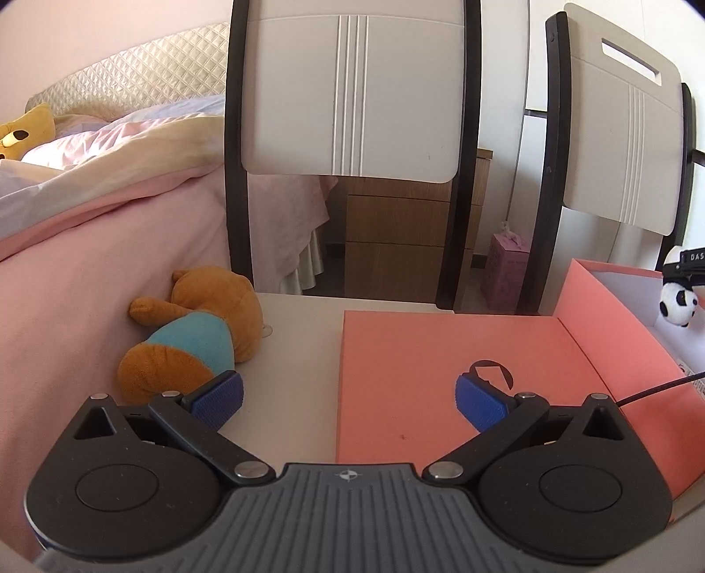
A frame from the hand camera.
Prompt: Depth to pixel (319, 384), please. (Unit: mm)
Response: Close to 343 mm.

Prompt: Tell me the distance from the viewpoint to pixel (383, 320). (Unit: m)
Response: Roughly 0.388 m from the viewpoint.

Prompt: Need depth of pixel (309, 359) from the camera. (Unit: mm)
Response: Depth: 377 mm.

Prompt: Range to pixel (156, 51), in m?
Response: The camera is 0.900 m from pixel (156, 51).

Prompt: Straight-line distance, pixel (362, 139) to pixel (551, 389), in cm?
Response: It comes to 37.2 cm.

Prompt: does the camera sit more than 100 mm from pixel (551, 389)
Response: yes

